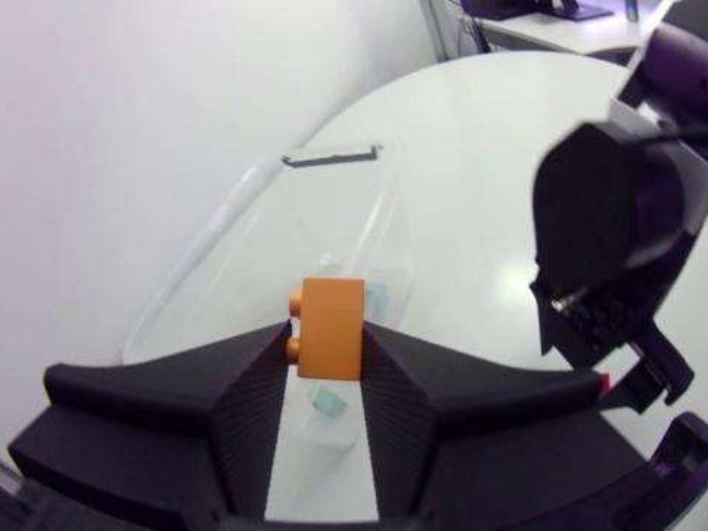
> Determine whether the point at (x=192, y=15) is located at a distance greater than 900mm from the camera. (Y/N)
N
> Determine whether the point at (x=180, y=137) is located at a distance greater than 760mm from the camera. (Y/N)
N
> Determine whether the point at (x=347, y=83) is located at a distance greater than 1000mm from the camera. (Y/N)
N
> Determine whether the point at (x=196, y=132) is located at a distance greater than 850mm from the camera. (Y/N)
N
